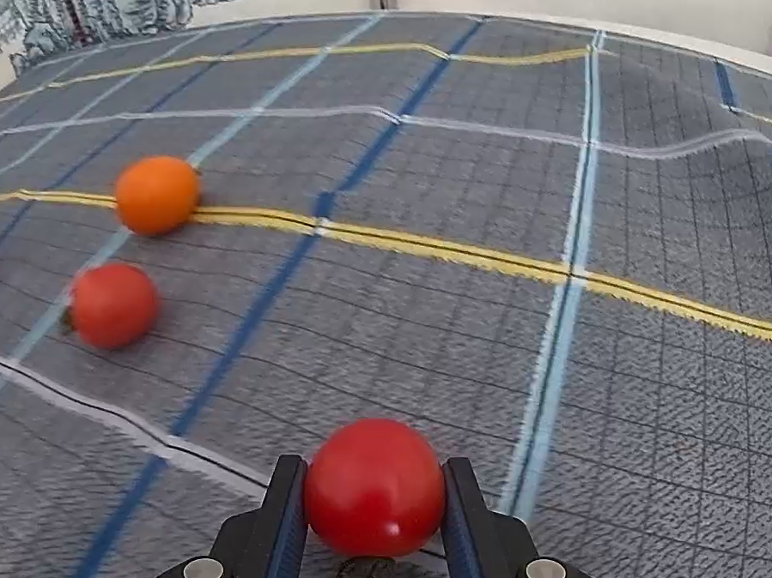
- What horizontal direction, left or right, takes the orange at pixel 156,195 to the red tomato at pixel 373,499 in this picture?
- Right.
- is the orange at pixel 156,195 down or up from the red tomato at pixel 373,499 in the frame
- Up.
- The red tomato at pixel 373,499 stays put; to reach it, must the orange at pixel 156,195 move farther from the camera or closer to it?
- Closer.
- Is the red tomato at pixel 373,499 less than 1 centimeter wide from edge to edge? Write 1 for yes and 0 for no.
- 0
